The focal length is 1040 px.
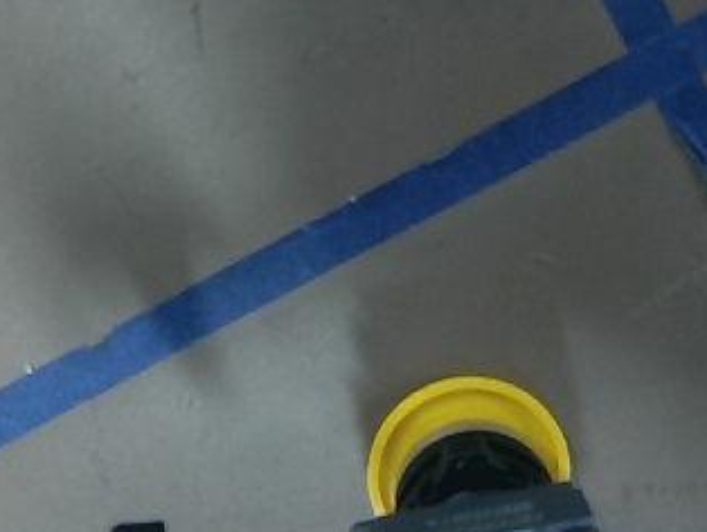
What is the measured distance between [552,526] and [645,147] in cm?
7.7

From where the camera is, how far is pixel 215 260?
20.1 centimetres

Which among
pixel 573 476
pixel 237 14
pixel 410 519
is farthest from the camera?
pixel 573 476

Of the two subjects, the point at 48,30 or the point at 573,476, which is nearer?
the point at 48,30

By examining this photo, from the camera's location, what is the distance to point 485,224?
0.652 feet

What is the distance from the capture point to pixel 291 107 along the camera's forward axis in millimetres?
193

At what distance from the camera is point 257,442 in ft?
0.69

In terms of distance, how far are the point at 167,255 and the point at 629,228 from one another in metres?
0.09

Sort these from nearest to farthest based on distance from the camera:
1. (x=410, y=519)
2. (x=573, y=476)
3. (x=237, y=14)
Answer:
(x=410, y=519) → (x=237, y=14) → (x=573, y=476)

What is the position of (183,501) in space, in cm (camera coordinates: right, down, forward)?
(-3.3, 4.6, 21.3)

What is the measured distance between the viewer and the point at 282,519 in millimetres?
214

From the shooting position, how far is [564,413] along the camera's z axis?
0.21m

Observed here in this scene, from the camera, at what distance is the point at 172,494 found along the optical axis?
0.21 meters

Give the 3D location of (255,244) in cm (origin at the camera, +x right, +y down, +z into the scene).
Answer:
(-1.9, -0.4, 20.0)

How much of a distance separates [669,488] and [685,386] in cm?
2.2

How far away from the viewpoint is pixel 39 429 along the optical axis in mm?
209

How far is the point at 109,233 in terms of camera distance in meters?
0.20

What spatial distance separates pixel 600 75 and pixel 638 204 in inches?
1.02

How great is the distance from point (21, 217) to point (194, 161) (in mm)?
34

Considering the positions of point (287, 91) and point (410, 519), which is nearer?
point (410, 519)

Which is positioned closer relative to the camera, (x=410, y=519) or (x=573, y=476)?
(x=410, y=519)

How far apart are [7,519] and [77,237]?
5.9cm

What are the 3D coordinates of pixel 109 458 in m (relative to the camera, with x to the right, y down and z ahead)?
(-0.048, 0.037, 0.211)
